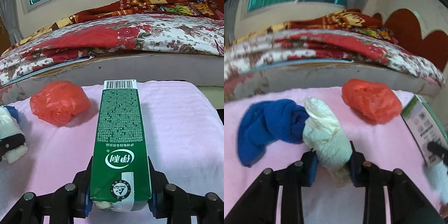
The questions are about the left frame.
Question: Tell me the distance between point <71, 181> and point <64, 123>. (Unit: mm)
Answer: Just about 84 millimetres.

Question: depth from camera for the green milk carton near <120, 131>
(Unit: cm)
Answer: Estimated at 10.8 centimetres.

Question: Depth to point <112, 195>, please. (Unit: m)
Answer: Close to 0.071 metres.

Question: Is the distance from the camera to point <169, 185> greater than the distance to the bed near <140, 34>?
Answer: No.

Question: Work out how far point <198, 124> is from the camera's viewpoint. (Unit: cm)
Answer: Estimated at 15.9 centimetres.

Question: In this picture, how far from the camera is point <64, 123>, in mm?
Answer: 192 millimetres, roughly.

